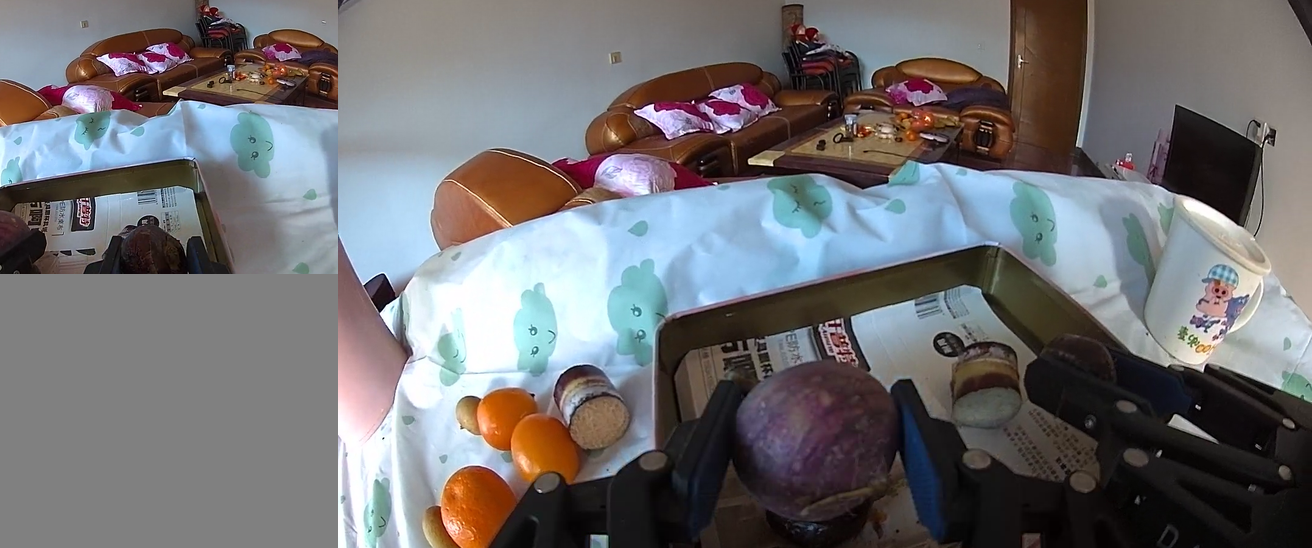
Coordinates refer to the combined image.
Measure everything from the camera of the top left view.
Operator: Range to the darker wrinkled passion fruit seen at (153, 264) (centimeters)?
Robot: ~9.1 centimeters
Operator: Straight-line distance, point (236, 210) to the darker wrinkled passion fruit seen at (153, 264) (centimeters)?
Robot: ~12.9 centimeters
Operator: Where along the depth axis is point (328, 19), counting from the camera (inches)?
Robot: ~115.2 inches
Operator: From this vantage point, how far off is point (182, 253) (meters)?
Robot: ~0.101 meters
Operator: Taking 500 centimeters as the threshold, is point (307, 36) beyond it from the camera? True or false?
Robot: false
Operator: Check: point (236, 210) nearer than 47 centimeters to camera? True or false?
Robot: true
